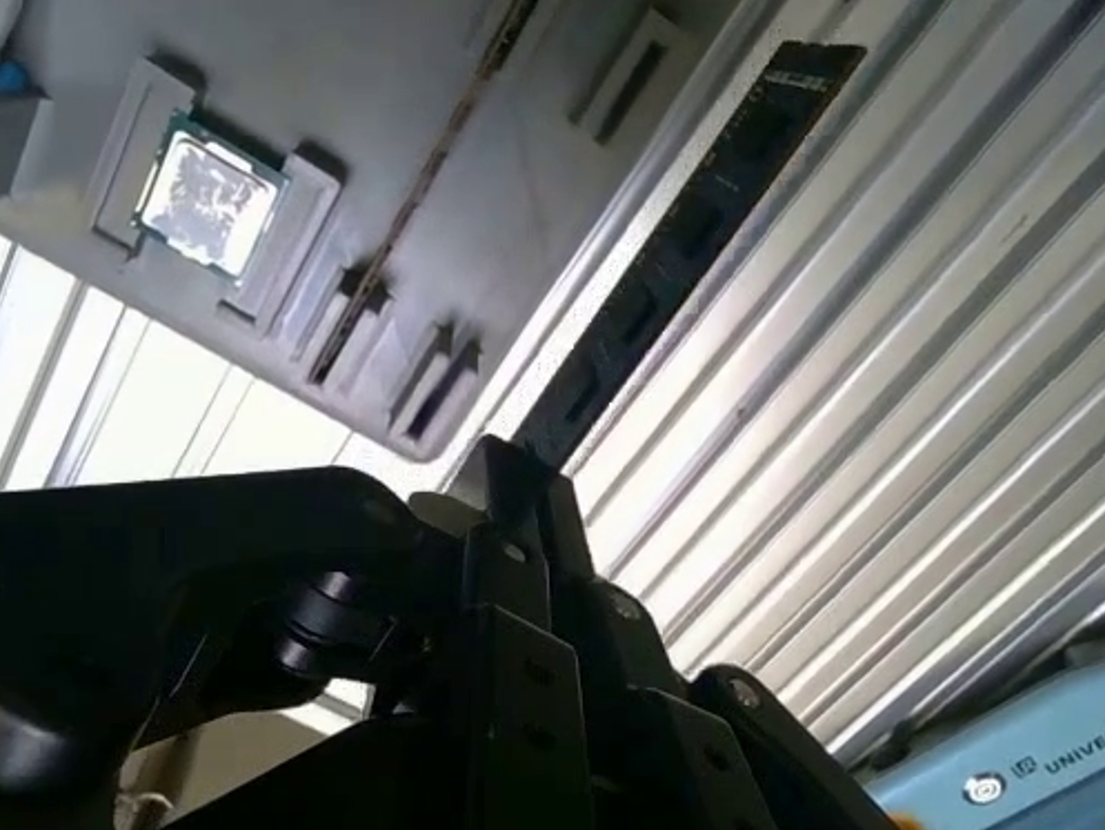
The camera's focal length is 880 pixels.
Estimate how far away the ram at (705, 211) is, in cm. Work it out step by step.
True size ≈ 7.6 cm
Endpoints: (532, 449), (827, 44)
Apparent size = √((827 - 532)² + (449 - 44)²) = 501 px
Depth = focal length · true size / apparent size = 880 · 7.6 / 501 = 13.3 cm
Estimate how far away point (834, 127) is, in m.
0.267
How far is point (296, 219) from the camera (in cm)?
26.5
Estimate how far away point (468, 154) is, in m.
0.264
